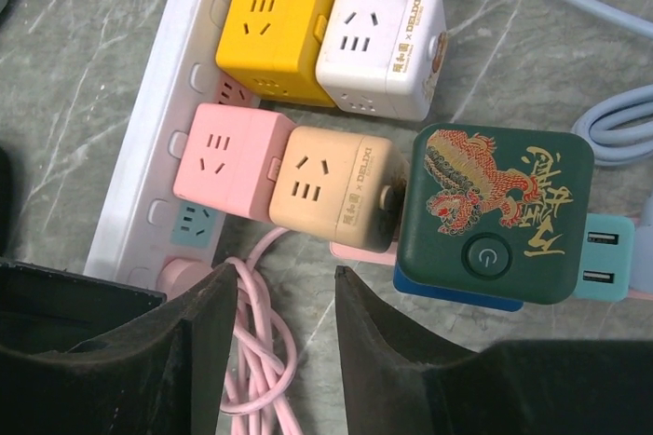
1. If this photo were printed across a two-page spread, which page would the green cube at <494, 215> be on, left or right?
right
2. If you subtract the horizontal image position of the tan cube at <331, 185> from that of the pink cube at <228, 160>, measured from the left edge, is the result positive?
no
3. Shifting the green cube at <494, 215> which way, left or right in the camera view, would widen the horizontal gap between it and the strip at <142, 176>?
right
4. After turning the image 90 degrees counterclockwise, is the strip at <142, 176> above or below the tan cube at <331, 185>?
below
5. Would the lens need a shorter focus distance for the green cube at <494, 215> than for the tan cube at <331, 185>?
yes
